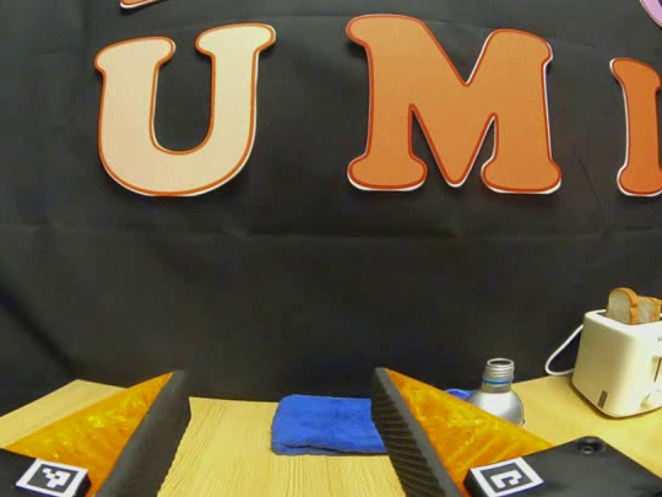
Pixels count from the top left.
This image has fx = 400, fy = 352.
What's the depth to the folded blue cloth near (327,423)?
The camera is 0.500 m from the folded blue cloth near (327,423).

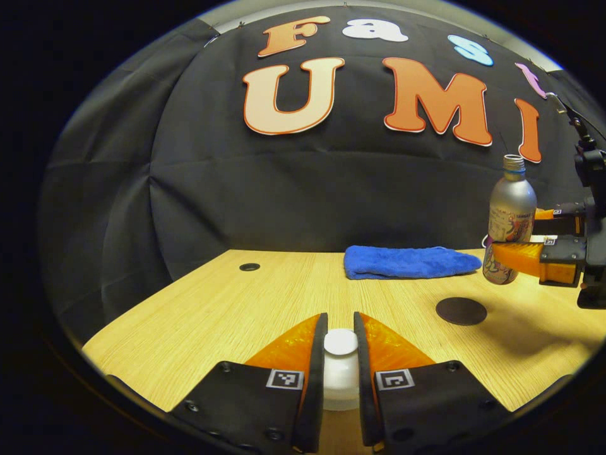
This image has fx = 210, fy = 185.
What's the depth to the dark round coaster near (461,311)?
The camera is 0.234 m from the dark round coaster near (461,311).

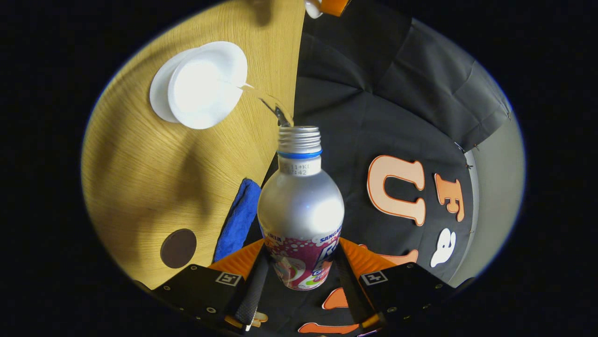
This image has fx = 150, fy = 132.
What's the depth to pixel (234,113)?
The camera is 0.207 m from pixel (234,113).

